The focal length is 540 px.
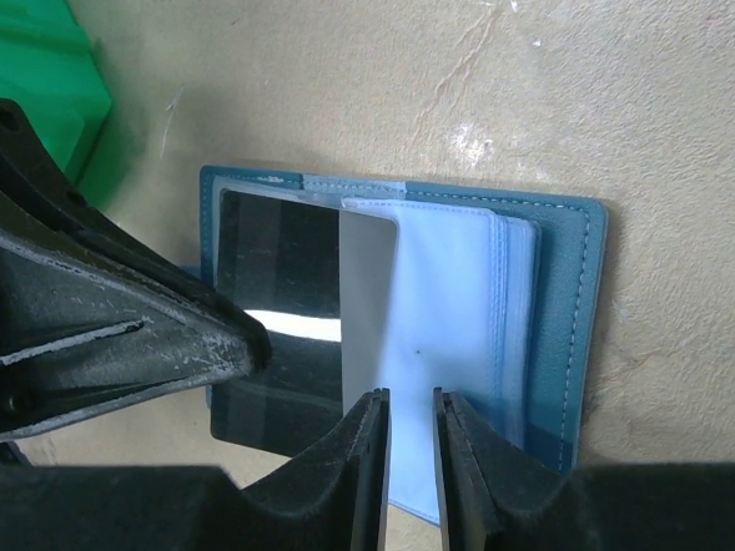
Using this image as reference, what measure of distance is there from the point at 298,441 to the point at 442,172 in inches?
4.23

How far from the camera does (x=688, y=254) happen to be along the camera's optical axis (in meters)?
0.112

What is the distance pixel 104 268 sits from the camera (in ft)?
0.536

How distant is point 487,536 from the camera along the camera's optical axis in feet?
0.205

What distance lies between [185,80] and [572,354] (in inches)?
7.45

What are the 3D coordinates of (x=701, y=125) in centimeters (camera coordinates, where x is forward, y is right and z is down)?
(10.8, 7.1, -3.2)

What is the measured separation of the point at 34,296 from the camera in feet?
0.551

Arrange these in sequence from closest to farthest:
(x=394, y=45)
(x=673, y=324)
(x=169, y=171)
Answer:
(x=673, y=324), (x=394, y=45), (x=169, y=171)

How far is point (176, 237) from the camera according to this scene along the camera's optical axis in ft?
0.814

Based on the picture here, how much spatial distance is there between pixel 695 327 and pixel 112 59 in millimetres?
272

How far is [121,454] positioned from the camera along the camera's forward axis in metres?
0.313

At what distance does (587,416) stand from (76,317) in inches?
5.83

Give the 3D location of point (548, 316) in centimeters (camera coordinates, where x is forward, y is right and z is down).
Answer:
(13.2, 4.5, 1.0)

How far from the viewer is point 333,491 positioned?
0.075m

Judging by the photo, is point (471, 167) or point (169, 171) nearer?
point (471, 167)

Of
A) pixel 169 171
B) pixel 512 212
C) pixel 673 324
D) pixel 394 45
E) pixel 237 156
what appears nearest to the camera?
pixel 673 324

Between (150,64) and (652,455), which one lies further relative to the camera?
(150,64)

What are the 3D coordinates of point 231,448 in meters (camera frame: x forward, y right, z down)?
(0.238, -0.058, 0.075)

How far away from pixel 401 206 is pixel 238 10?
109 mm

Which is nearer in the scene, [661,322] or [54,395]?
[661,322]

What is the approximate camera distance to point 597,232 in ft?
0.403

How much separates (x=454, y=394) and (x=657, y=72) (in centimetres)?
9.0

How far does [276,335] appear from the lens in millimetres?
194
